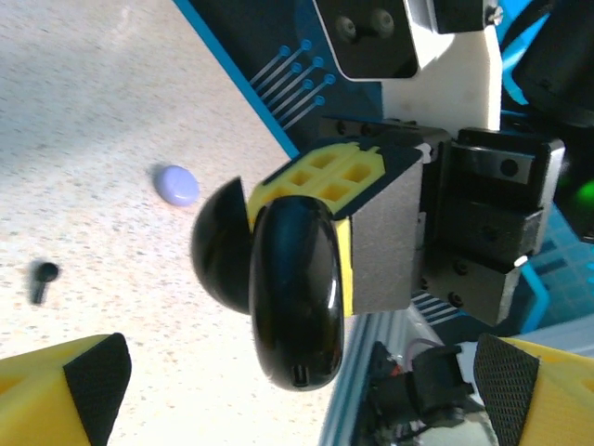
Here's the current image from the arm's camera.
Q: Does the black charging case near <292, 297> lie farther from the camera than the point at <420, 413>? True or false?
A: False
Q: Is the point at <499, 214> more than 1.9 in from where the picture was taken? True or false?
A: True
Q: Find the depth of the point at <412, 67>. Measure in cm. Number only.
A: 12.6
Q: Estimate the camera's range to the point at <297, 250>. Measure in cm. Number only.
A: 7.3
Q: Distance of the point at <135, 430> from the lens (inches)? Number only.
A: 10.9
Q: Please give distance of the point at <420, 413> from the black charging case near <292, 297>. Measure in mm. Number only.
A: 473
